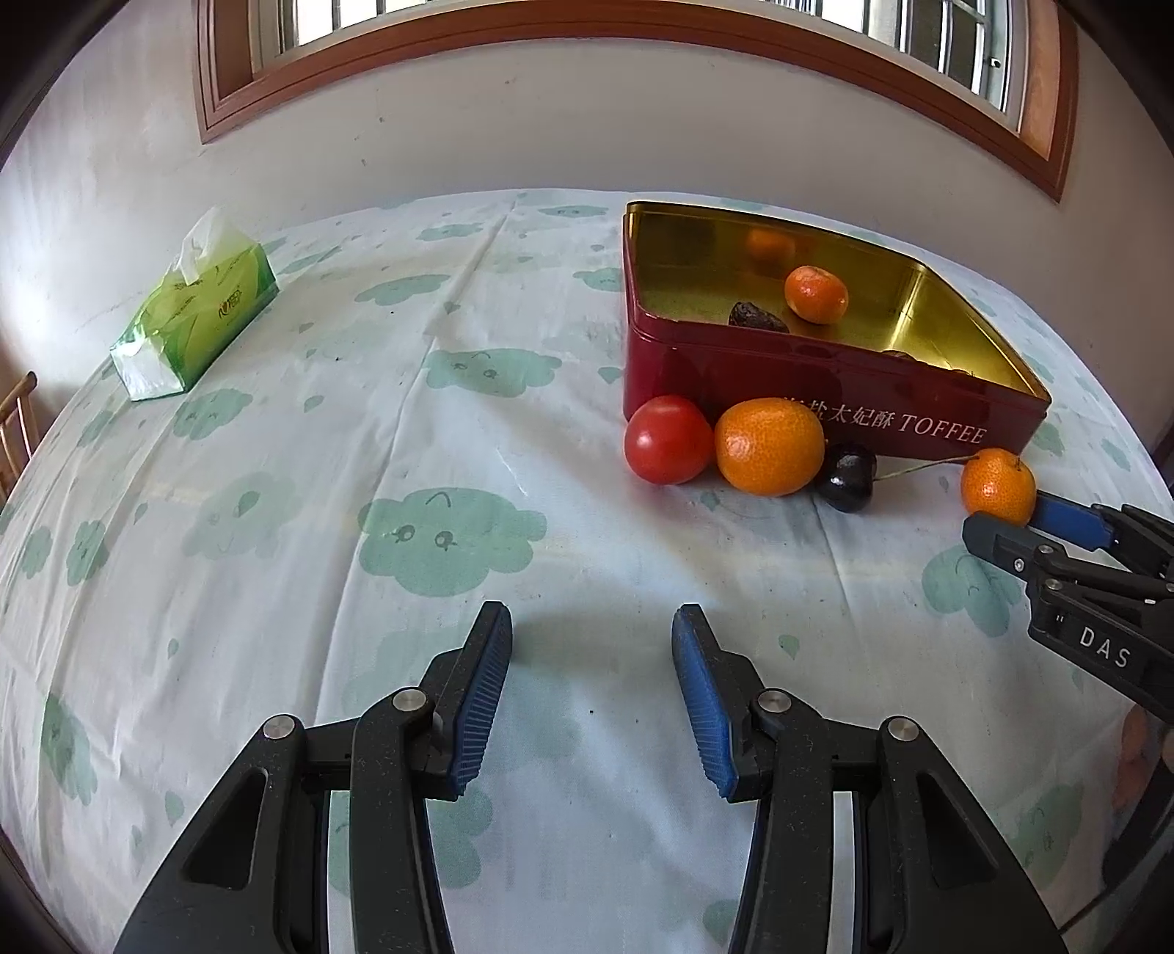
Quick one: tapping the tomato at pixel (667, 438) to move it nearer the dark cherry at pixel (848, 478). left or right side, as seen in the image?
left

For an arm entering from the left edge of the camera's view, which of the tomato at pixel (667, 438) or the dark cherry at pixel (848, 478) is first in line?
the tomato

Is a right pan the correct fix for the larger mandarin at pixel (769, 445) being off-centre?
yes

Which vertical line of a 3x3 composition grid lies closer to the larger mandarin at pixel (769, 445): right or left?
right

